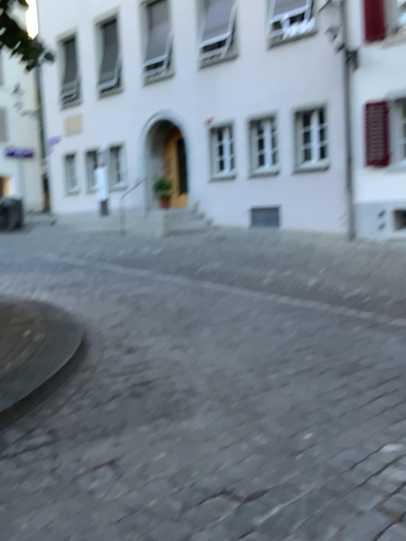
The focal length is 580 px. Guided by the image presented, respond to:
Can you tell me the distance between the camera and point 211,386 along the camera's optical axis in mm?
3672

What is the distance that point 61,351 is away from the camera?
13.3 ft

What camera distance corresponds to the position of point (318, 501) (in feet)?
7.86

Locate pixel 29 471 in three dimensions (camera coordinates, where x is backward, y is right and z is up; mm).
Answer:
(-2568, -757, -880)

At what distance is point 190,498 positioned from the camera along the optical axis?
2.40 meters

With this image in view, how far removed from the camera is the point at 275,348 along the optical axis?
179 inches

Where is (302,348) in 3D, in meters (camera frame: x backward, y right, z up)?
(-4.58, 0.79, -0.62)

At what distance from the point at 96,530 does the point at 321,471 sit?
1.03 m

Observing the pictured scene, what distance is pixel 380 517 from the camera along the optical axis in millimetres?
2293

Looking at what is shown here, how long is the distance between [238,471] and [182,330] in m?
2.44

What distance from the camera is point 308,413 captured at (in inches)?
130

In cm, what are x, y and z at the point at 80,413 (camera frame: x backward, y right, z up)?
(-319, -67, -78)

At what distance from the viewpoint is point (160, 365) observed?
407 centimetres

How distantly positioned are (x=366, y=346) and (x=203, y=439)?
2263mm

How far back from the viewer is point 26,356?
12.7 feet
